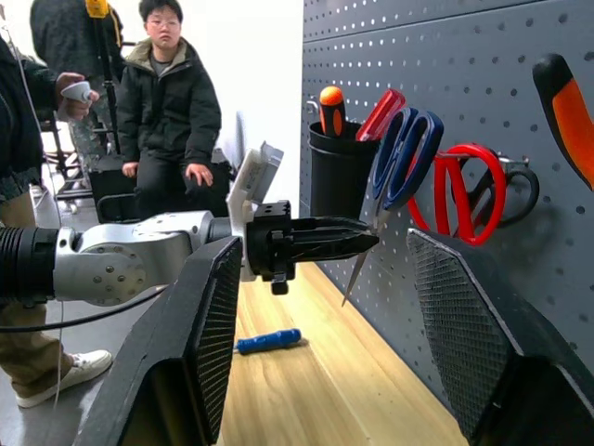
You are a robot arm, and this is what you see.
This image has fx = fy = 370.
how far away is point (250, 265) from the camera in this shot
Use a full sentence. Seen from the camera, point (250, 265) lies at a depth of 30.2 cm.
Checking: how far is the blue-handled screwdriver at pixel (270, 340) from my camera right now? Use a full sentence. The blue-handled screwdriver at pixel (270, 340) has a depth from the camera of 49.3 cm.
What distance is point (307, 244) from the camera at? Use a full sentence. The camera is separated from point (307, 244) by 29.3 cm.
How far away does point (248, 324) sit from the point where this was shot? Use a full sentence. Looking through the camera, point (248, 324) is about 54.1 cm away.
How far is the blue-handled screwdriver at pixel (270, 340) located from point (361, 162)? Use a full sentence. The 3D distance between the blue-handled screwdriver at pixel (270, 340) and point (361, 162) comes to 26.7 cm.
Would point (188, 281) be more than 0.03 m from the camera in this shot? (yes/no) yes
